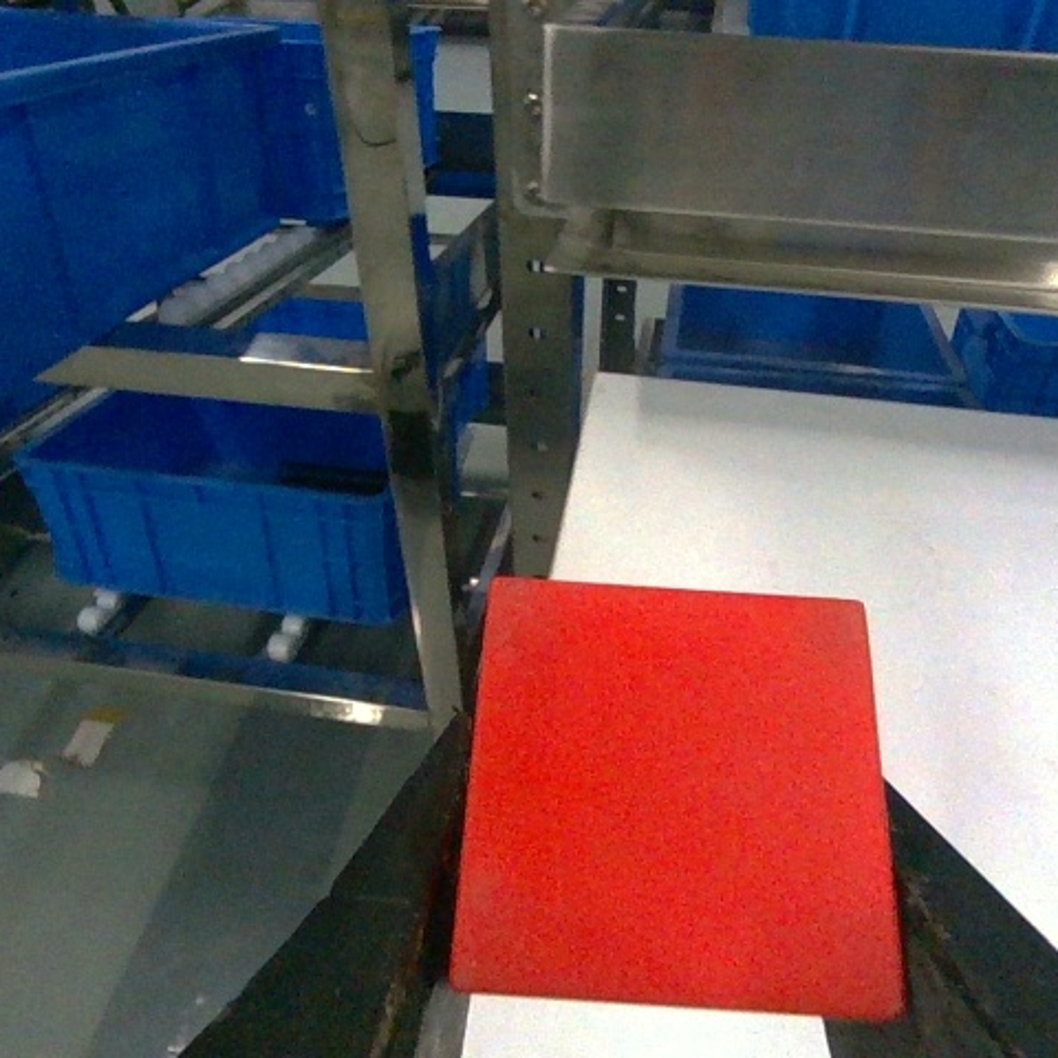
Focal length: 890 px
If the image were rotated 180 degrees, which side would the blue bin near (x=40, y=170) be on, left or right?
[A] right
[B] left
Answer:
A
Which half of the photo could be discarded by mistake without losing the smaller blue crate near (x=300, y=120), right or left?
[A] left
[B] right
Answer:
B
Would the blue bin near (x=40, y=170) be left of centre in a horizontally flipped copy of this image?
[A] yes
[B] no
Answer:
B
